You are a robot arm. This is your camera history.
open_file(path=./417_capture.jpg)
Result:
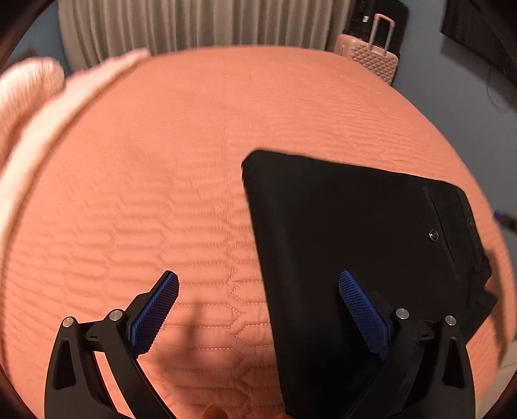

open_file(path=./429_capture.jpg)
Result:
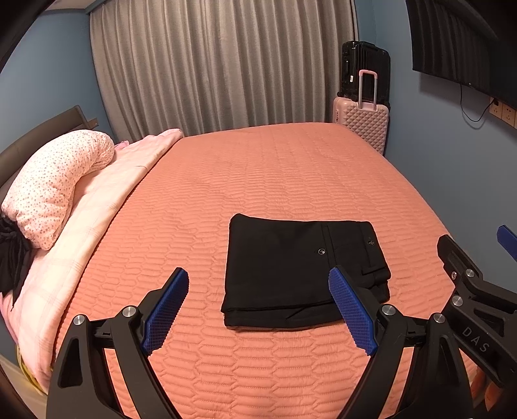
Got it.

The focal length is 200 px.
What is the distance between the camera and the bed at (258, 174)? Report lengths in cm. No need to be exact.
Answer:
71 centimetres.
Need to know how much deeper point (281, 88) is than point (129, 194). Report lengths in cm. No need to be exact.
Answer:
69 centimetres.
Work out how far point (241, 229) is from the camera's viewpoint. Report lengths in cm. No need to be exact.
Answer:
45 centimetres.
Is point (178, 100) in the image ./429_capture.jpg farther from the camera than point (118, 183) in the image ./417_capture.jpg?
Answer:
Yes.
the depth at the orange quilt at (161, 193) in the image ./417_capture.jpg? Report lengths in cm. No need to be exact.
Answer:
21 centimetres.
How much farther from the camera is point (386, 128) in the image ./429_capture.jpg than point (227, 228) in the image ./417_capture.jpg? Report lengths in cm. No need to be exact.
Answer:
104 centimetres.
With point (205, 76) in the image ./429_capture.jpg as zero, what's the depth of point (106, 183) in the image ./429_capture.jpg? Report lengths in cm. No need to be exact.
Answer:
-60 centimetres.
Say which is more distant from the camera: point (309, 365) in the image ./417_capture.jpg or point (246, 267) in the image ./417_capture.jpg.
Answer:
Point (246, 267) in the image ./417_capture.jpg.
